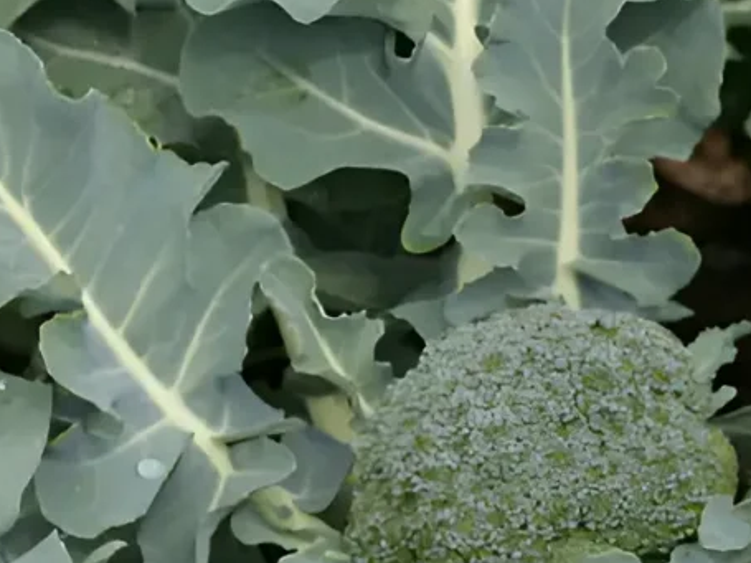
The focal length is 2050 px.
What depth would a depth sensor at the camera report for the broccoli crown near (x=537, y=458)? Roughly is fine. Write numbers in words.
Seventy-five centimetres.
the depth at the white leaf midrib near (x=88, y=304)? Roughly is fine. Write numbers in words.
Seventy-eight centimetres.
what is distance of the broad green leaf near (x=111, y=271) to the camera
Roughly is fine. Write numbers in words.
Seventy-eight centimetres.
